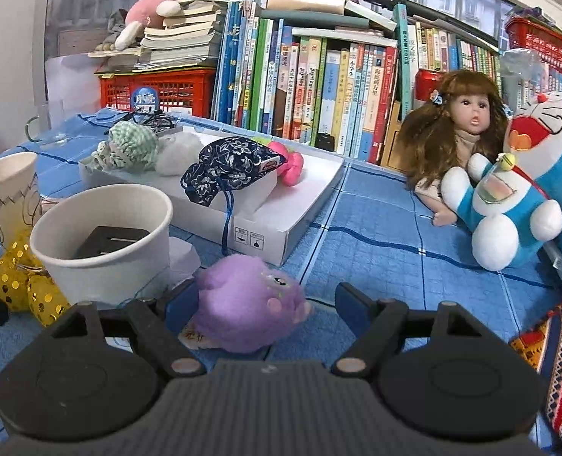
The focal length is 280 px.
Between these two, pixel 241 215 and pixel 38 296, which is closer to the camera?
pixel 38 296

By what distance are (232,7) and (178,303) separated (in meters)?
0.57

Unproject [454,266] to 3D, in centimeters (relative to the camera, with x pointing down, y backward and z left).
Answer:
(4.2, -25.4, -18.2)

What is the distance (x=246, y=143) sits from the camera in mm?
252

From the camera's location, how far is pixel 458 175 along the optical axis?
32.3 cm

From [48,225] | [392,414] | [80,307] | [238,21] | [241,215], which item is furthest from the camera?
[238,21]

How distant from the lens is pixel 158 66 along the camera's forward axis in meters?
0.50

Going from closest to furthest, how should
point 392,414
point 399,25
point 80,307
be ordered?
point 392,414 < point 80,307 < point 399,25

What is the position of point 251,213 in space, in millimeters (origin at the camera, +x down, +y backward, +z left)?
(-13, -266, 28)

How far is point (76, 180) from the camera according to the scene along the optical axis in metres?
0.32

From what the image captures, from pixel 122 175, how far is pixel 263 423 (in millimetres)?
350

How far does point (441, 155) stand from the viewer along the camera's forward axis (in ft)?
1.15

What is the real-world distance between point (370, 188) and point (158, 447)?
0.41m

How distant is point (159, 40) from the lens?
47.6 centimetres

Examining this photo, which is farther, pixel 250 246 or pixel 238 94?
pixel 238 94

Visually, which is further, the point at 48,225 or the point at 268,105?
the point at 268,105

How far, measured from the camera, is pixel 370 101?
1.565 ft

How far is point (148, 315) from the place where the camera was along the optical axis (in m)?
0.08

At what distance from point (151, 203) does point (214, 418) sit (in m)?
0.12

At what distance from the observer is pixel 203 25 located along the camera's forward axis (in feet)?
1.44

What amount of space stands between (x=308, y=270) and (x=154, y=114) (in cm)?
52.5

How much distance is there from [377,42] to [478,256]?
40.1cm

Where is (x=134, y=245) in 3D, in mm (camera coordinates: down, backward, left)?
(8, -103, 58)
